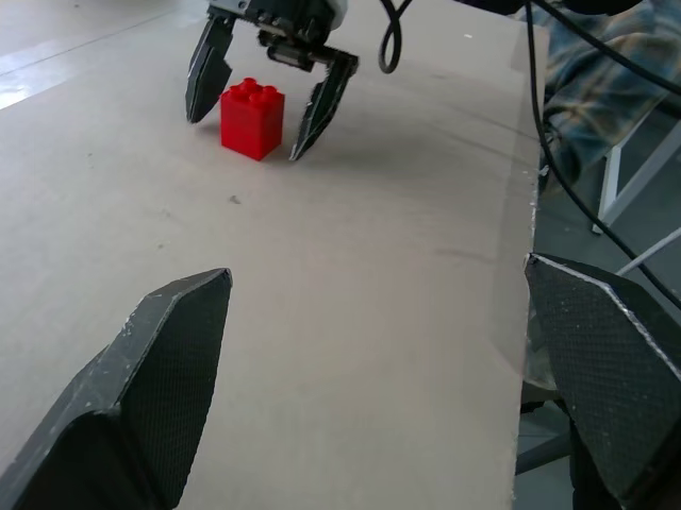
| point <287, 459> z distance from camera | 14.5 cm |
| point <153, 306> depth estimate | 7.1 cm |
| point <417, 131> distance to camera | 33.3 cm |
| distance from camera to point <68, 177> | 22.6 cm |
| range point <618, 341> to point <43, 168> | 27.0 cm |
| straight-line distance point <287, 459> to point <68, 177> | 19.1 cm |
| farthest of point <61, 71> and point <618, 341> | Point <61, 71> |
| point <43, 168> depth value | 22.8 cm |
